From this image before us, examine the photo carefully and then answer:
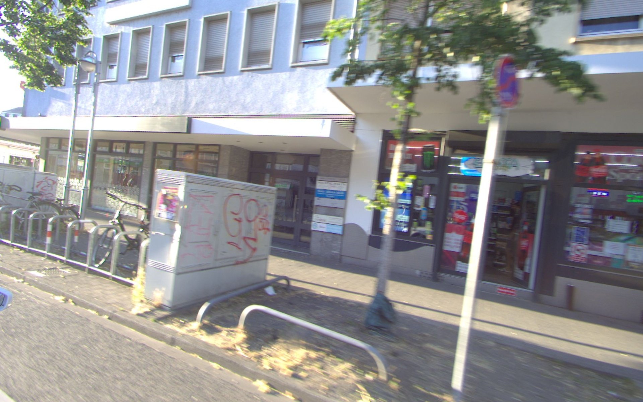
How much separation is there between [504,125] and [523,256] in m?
5.70

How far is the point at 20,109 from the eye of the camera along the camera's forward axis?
605 inches

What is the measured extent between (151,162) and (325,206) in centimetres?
694

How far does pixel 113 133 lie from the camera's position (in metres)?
10.4

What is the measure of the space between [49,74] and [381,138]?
8905 mm

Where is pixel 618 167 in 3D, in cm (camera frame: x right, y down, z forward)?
(540, -75, 604)

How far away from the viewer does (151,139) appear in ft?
34.9

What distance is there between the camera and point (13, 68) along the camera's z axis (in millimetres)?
9034

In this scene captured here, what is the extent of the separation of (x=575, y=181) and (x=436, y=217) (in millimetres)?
2621

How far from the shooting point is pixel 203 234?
4331 mm

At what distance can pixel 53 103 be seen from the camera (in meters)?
14.6

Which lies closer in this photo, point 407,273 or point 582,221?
point 582,221

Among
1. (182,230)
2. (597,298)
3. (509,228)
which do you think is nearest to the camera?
(182,230)

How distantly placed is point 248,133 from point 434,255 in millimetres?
5068

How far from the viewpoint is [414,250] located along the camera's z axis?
24.9 feet

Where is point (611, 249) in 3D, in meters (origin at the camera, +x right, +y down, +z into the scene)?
(5.31, 0.70, 6.08)

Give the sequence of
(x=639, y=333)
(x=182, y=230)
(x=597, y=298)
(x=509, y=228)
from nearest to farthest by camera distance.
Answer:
(x=182, y=230), (x=639, y=333), (x=597, y=298), (x=509, y=228)

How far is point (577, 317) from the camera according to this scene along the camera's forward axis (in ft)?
19.2

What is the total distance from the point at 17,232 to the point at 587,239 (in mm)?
12005

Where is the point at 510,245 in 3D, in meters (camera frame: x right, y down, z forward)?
(5.02, 0.92, 8.87)

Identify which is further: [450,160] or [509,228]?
[509,228]

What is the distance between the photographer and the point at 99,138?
12.5 meters

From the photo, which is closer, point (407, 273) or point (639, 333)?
point (639, 333)
